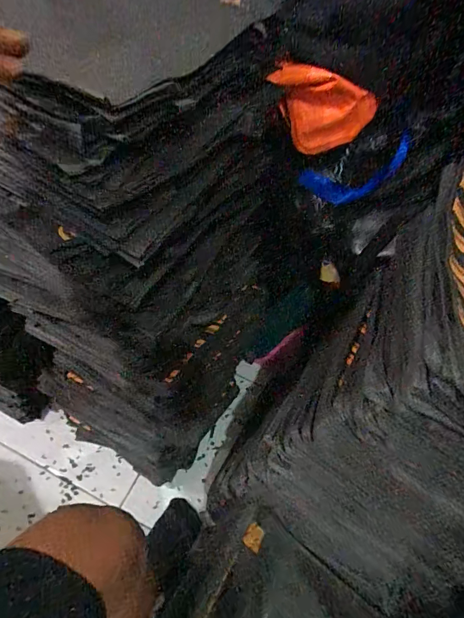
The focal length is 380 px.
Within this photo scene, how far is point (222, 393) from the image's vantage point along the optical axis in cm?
87.0

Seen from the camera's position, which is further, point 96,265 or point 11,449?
point 11,449

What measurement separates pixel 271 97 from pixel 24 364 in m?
0.59

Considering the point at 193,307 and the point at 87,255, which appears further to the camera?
the point at 193,307

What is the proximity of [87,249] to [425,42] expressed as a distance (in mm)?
523

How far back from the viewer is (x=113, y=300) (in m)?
0.60

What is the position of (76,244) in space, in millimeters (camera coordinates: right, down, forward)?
(-201, -84, 495)

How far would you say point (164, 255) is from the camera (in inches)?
22.64

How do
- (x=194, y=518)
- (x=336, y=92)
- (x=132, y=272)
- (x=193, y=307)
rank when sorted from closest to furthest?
(x=336, y=92), (x=132, y=272), (x=193, y=307), (x=194, y=518)

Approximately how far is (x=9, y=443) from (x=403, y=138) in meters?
1.00

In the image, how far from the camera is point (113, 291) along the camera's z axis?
58.6cm

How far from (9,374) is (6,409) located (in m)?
0.28

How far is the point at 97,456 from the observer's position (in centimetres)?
87.3

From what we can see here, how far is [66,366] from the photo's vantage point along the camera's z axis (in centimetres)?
67.8

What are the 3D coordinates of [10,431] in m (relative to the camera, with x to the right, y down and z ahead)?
(-0.518, 0.286, 0.897)

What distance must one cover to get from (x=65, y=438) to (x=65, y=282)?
1.657 feet

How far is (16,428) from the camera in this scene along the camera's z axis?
901 mm

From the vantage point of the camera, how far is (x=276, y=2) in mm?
422

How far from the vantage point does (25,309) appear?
1.881ft

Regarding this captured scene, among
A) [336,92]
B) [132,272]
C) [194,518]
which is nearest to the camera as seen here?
[336,92]

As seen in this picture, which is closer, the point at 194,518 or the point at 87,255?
the point at 87,255

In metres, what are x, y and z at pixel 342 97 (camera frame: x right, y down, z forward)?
(0.142, -0.272, 0.491)

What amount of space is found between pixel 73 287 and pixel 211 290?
8.86 inches
